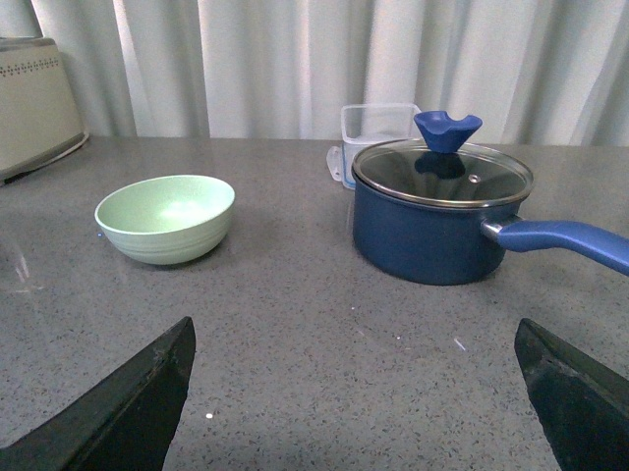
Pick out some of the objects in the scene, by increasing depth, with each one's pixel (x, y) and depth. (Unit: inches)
- blue cooking pot: [437, 209], 12.7 in
- light green bowl: [181, 218], 18.0 in
- beige appliance: [41, 124], 25.3 in
- clear plastic container: [363, 126], 29.6 in

